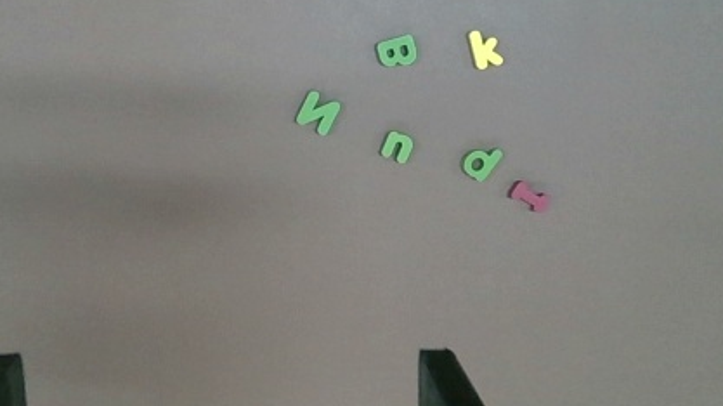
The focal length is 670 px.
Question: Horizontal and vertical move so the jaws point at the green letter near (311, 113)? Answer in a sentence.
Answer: The move is 0.053 metres right and 0.014 metres up.

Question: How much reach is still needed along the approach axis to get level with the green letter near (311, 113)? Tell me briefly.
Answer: The green letter near (311, 113): 0.426 metres.

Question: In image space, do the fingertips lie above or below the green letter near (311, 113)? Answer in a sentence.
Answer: The fingertips appear below the green letter near (311, 113) in the frame.

